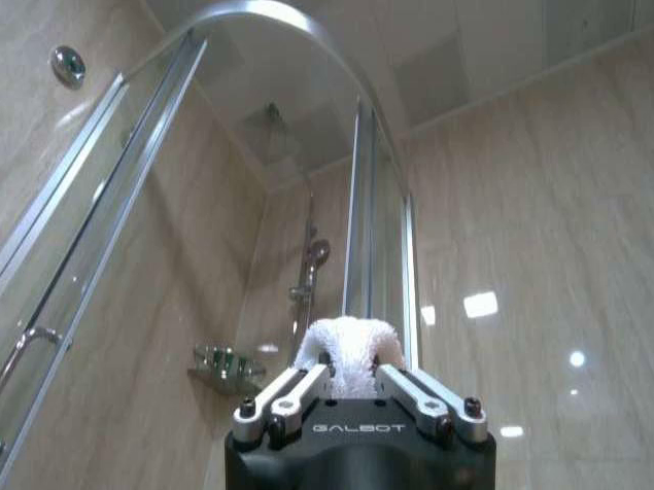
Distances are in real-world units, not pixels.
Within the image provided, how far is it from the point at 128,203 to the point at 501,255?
1122 mm

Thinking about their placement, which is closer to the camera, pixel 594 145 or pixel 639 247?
pixel 639 247

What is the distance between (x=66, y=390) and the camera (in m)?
0.950

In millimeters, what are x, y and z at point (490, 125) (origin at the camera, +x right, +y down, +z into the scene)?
(714, -392, 1450)

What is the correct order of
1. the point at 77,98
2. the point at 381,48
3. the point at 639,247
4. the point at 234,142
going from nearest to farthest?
the point at 639,247 < the point at 77,98 < the point at 381,48 < the point at 234,142

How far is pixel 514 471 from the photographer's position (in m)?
0.842

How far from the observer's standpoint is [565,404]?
861mm

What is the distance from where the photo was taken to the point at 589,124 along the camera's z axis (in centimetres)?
121.6

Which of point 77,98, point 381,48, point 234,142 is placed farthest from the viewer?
point 234,142

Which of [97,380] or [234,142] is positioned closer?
[97,380]

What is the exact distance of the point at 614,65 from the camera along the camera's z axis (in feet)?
4.194

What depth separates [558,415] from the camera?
2.803 feet

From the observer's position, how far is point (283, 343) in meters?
1.437

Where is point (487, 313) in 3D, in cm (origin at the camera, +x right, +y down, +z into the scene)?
(52.4, 16.7, 107.8)

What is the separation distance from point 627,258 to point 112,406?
5.234 feet

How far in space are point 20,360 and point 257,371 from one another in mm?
895

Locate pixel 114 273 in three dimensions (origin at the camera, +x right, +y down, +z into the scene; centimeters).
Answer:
(-71.7, 7.2, 113.2)

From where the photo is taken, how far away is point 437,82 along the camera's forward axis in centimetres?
150.6

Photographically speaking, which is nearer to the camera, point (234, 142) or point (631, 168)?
point (631, 168)

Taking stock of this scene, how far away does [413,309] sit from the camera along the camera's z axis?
1.179 metres

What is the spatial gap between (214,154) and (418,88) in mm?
1021

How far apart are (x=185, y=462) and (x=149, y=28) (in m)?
1.386

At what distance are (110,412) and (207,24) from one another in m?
0.989
